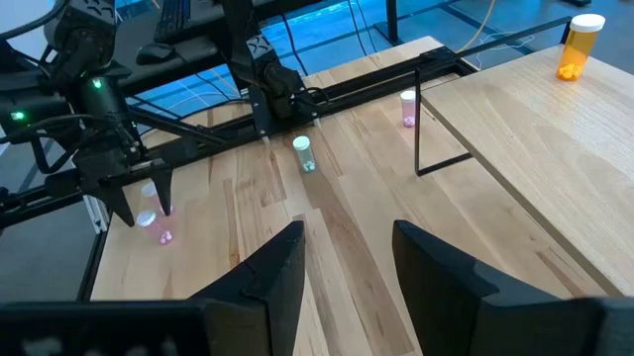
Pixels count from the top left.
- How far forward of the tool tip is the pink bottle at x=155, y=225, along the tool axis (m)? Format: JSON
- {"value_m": 0.320}
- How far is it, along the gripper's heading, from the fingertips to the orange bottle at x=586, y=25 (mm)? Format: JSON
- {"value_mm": 248}
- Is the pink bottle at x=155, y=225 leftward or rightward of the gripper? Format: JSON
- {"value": "left"}
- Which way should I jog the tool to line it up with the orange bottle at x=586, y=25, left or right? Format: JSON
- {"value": "right"}
